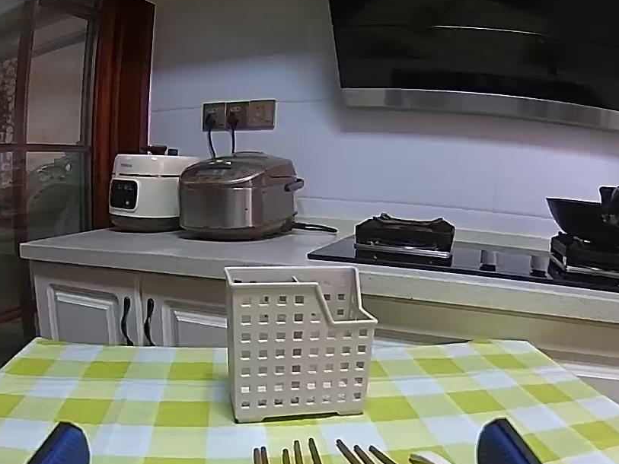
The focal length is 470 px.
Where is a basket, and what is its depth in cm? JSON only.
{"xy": [298, 346], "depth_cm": 45.9}
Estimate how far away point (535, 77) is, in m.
0.98
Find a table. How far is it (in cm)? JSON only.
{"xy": [149, 403], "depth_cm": 50.5}
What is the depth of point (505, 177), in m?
1.19
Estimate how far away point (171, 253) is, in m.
0.97
